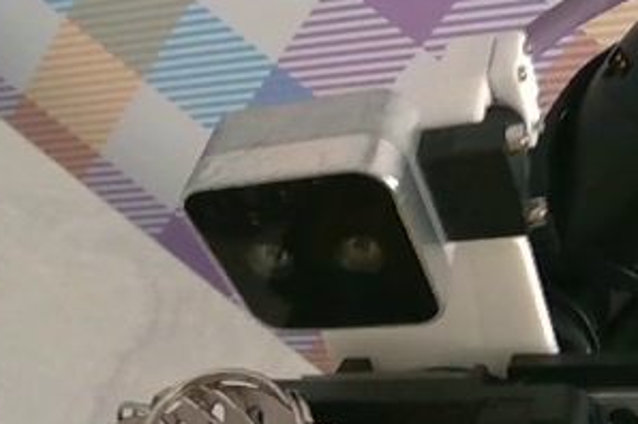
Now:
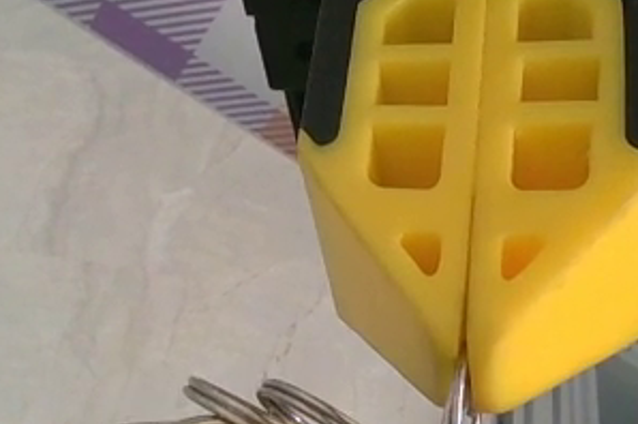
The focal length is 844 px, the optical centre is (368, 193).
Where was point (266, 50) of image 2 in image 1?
moved
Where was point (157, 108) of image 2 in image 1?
[209, 318]
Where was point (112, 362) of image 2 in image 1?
out of view
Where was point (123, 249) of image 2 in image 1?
out of view
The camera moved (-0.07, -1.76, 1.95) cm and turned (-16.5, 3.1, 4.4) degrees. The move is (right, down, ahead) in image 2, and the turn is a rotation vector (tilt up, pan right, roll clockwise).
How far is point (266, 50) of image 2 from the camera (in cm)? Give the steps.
Same point in image 1: it moved, so can't triangulate
Depth: about 17.0 cm
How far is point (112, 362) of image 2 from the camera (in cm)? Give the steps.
Same point in image 1: out of view, so can't triangulate
Depth: about 48.1 cm
